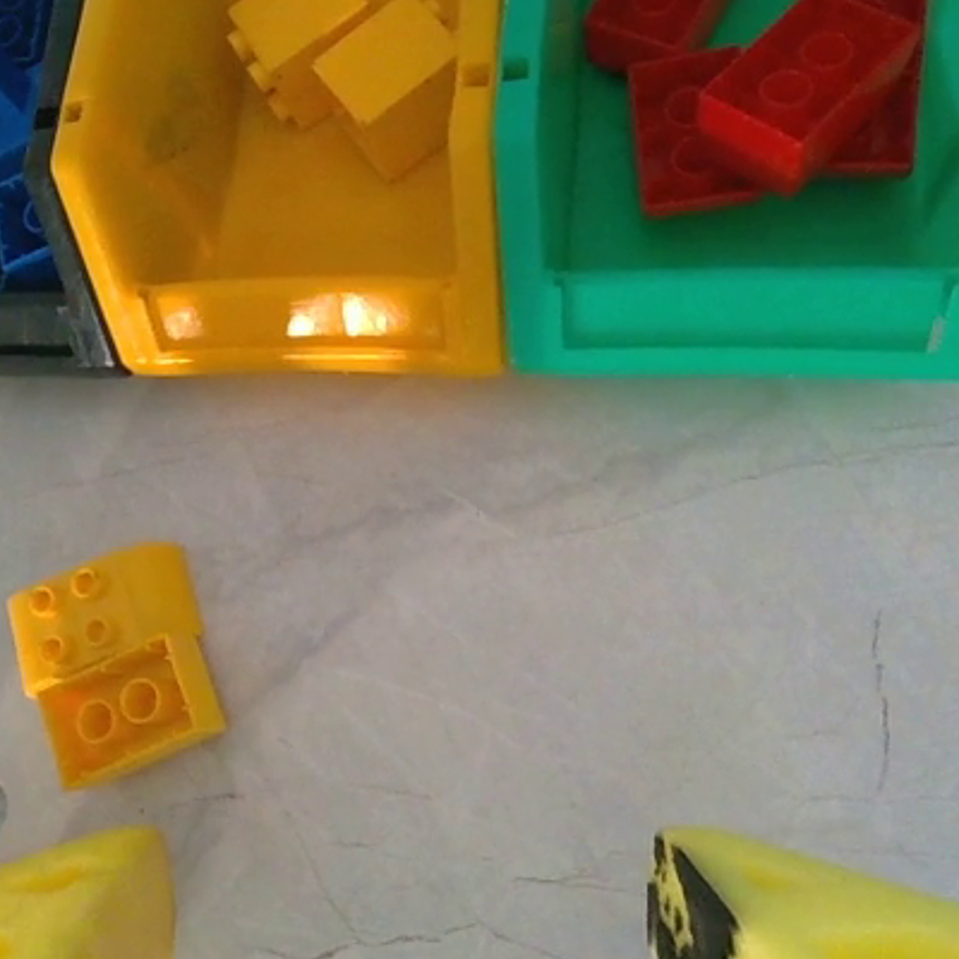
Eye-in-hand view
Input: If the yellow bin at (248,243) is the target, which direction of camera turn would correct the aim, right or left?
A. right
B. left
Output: B
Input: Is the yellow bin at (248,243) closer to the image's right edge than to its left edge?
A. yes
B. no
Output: B
